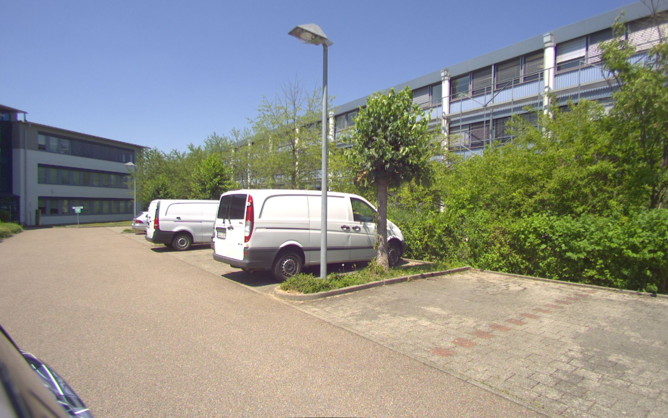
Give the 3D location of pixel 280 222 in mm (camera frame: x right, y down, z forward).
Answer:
(-948, 287, 6819)

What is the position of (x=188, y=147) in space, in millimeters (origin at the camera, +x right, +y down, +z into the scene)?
(-13446, -5566, 33259)

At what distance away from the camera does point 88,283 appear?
23.5ft

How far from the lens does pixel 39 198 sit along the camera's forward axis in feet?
114

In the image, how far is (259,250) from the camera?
6532 mm

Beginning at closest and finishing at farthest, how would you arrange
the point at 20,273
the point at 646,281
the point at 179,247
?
the point at 646,281 < the point at 20,273 < the point at 179,247

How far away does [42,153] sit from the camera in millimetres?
35105

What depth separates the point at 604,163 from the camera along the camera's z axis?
23.7 ft

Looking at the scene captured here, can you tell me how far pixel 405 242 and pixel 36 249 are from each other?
1518 centimetres

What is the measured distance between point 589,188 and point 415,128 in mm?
3954

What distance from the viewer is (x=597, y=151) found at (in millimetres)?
7270

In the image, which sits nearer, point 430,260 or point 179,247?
point 430,260

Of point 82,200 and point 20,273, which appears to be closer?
point 20,273

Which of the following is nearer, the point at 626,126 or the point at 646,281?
the point at 646,281

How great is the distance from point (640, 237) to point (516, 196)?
2.93 meters

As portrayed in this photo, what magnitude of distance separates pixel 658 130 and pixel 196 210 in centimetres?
1315

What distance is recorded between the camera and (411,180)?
7238mm

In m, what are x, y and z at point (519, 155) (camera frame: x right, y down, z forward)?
(4.83, -1.28, 8.76)

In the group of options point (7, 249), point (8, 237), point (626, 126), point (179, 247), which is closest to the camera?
point (626, 126)

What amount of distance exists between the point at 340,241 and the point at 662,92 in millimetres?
6564

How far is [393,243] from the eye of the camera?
7196 mm

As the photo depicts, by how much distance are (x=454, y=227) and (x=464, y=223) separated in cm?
27

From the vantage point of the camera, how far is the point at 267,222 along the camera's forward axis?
263 inches
